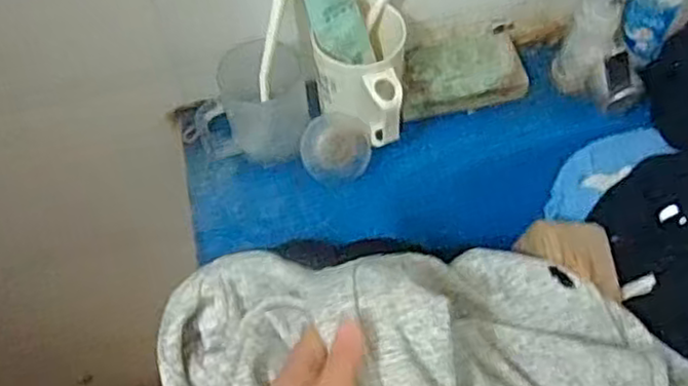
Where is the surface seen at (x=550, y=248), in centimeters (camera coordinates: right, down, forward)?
(17.6, 4.8, 60.1)

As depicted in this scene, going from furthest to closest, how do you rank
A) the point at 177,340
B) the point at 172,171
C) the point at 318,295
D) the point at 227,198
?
the point at 172,171
the point at 227,198
the point at 177,340
the point at 318,295

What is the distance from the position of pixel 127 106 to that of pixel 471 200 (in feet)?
1.113

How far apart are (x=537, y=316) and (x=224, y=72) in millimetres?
325

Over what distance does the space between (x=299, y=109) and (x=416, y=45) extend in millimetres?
133

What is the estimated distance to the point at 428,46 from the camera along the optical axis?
2.231 feet

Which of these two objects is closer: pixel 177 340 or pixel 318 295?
pixel 318 295

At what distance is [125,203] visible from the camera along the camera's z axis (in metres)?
0.713

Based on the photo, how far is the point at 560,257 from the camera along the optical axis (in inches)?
23.41

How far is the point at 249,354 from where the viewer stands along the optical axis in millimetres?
484

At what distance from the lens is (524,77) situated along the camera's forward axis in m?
0.670

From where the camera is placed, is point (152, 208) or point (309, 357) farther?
point (152, 208)

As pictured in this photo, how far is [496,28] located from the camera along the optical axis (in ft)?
2.264

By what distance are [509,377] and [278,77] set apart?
31.5 cm

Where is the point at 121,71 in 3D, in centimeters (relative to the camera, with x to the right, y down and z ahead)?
(-20.4, -11.2, 65.0)

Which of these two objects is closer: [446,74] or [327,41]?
[327,41]

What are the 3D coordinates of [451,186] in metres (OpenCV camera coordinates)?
(0.101, -0.006, 0.666)

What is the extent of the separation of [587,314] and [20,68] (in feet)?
1.681

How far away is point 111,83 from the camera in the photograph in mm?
653

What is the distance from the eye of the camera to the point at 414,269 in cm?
55.4

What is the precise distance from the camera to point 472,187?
0.673 meters

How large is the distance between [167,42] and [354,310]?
1.085 ft

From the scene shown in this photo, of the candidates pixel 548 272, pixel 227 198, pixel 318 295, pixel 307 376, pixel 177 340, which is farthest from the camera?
pixel 227 198
